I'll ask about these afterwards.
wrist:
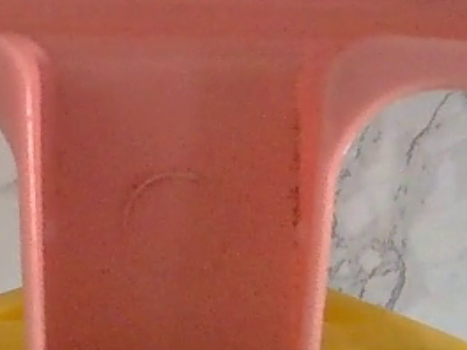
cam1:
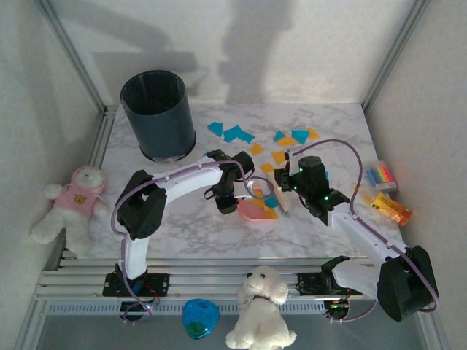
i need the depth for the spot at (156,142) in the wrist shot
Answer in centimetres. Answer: 5.9
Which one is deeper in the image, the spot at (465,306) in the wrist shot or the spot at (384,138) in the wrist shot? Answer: spot at (465,306) in the wrist shot
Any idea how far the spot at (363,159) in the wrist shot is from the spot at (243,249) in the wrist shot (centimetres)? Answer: 8.6
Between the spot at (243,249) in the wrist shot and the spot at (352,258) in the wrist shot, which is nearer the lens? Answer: spot at (243,249) in the wrist shot
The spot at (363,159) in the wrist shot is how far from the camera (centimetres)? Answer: 14.4
